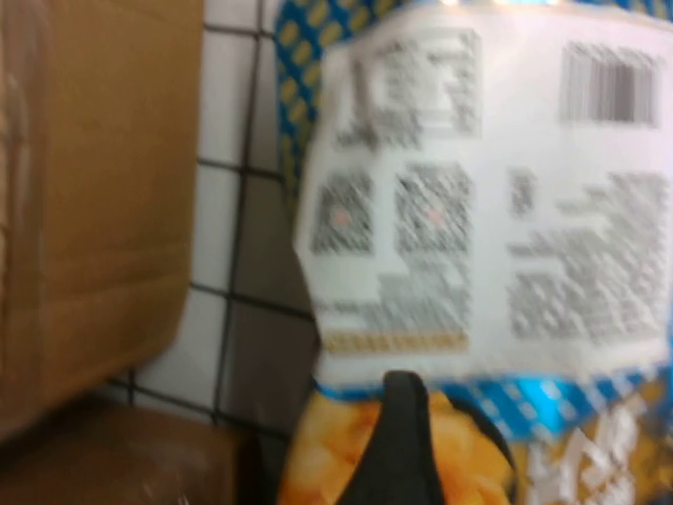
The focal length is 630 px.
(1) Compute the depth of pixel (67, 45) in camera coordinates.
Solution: 170 mm
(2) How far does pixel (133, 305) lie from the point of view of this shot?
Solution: 222 mm
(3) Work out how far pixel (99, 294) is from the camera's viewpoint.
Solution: 202 mm
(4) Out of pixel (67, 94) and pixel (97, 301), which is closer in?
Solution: Pixel (67, 94)
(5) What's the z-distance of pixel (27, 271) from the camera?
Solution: 169 mm
